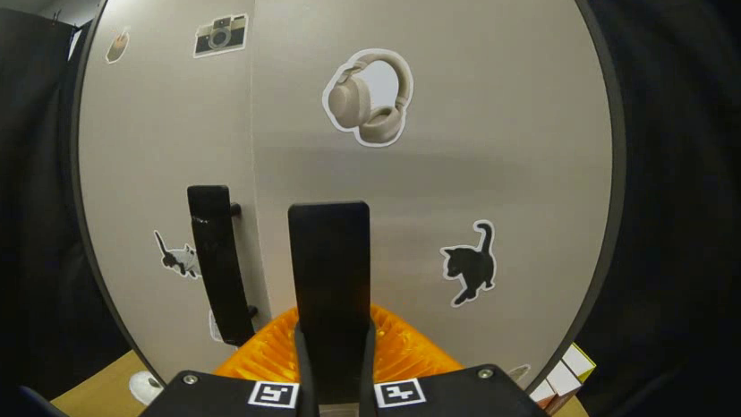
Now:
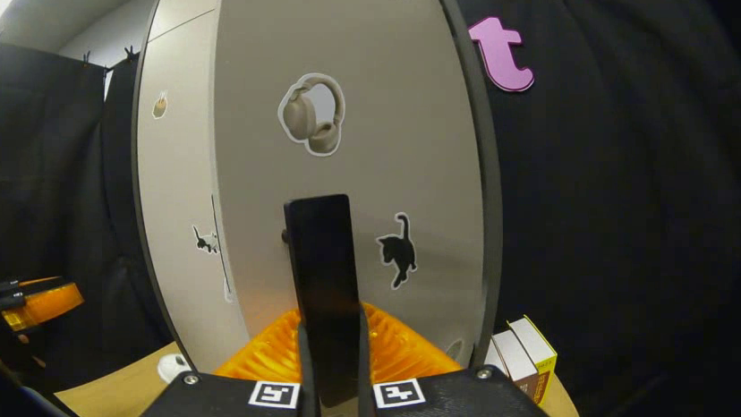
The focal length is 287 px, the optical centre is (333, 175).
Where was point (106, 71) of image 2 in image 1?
[74, 30]
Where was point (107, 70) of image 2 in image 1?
[76, 29]
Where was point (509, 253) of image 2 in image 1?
hidden
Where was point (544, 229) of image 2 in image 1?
hidden
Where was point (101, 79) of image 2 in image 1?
[67, 39]
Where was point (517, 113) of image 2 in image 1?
hidden
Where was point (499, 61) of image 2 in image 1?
hidden
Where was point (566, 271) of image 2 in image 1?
hidden
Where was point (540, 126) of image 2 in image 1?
hidden
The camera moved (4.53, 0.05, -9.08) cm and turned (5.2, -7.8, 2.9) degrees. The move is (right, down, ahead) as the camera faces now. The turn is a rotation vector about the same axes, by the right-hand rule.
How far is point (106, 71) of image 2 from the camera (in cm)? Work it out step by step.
Same point in image 1: (74, 30)
Lens distortion: too large to triangulate
Depth by eye: about 85.0 cm
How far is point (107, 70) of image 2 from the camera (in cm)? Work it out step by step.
Same point in image 1: (76, 29)
Lens distortion: too large to triangulate
Depth by eye: about 85.1 cm
